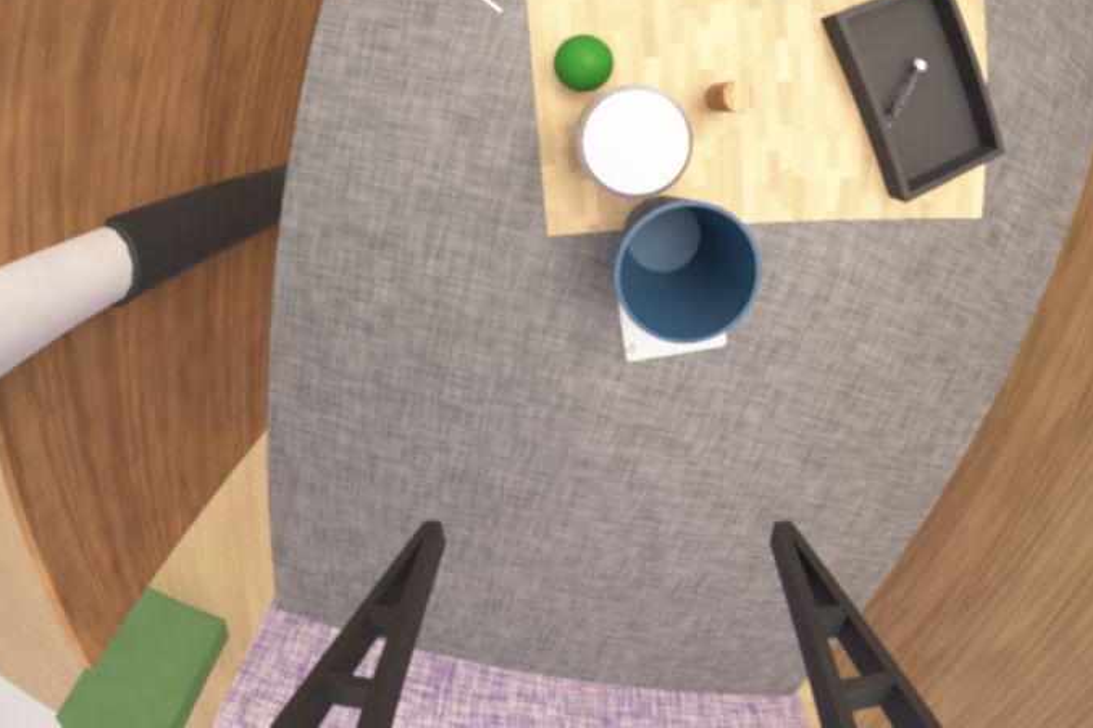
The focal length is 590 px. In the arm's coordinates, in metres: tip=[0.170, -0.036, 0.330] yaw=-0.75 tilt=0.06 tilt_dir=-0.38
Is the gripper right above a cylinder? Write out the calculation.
Cylinder: at (730, 97)
Spot straight below the gripper: (583, 218)
Gap right in the image ~ 0.098 m
Gap up in the image ~ 0.094 m
Image right, in the arm's axes = (cos(yaw), sin(yaw)) = (cos(-0.75), sin(-0.75)) = (0.732, -0.682)
Image up, in the arm's axes = (-sin(yaw), cos(yaw)) = (0.682, 0.732)
Move = gap right * image right + gap up * image up = 0.098 * (0.732, -0.682) + 0.094 * (0.682, 0.732) = (0.136, 0.002) m
New position = tip + move = (0.170, -0.036) + (0.136, 0.002) = (0.306, -0.034) m
Distance to move = sqrt(0.136**2 + 0.002**2) = 0.136 m
Lined up (within 0.02 m)? 0.136 >= 0.02, so no
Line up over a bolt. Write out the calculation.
Bolt: at (904, 89)
Spot straight below the gripper: (583, 218)
Gap right in the image ~ 0.260 m
Gap up in the image ~ 0.116 m
Image right, in the arm's axes = (cos(yaw), sin(yaw)) = (cos(-0.75), sin(-0.75)) = (0.732, -0.682)
Image up, in the arm's axes = (-sin(yaw), cos(yaw)) = (0.682, 0.732)
Move = gap right * image right + gap up * image up = 0.260 * (0.732, -0.682) + 0.116 * (0.682, 0.732) = (0.269, -0.092) m
New position = tip + move = (0.170, -0.036) + (0.269, -0.092) = (0.439, -0.128) m
Distance to move = sqrt(0.269**2 + (-0.092)**2) = 0.284 m
Already lined up (within 0.02 m)? 0.284 >= 0.02, so no
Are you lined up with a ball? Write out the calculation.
Ball: at (583, 63)
Spot straight below the gripper: (583, 218)
Gap right in the image ~ 0.001 m
Gap up in the image ~ 0.115 m
Image right, in the arm's axes = (cos(yaw), sin(yaw)) = (cos(-0.75), sin(-0.75)) = (0.732, -0.682)
Image up, in the arm's axes = (-sin(yaw), cos(yaw)) = (0.682, 0.732)
Move = gap right * image right + gap up * image up = 0.001 * (0.732, -0.682) + 0.115 * (0.682, 0.732) = (0.079, 0.083) m
New position = tip + move = (0.170, -0.036) + (0.079, 0.083) = (0.249, 0.047) m
Distance to move = sqrt(0.079**2 + 0.083**2) = 0.115 m
Lined up (within 0.02 m)? 0.115 >= 0.02, so no
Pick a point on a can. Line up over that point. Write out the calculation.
Can: at (635, 141)
Spot straight below the gripper: (583, 218)
Gap right in the image ~ 0.028 m
Gap up in the image ~ 0.066 m
Image right, in the arm's axes = (cos(yaw), sin(yaw)) = (cos(-0.75), sin(-0.75)) = (0.732, -0.682)
Image up, in the arm's axes = (-sin(yaw), cos(yaw)) = (0.682, 0.732)
Move = gap right * image right + gap up * image up = 0.028 * (0.732, -0.682) + 0.066 * (0.682, 0.732) = (0.066, 0.029) m
New position = tip + move = (0.170, -0.036) + (0.066, 0.029) = (0.236, -0.007) m
Distance to move = sqrt(0.066**2 + 0.029**2) = 0.072 m
Already lined up (within 0.02 m)? 0.072 >= 0.02, so no
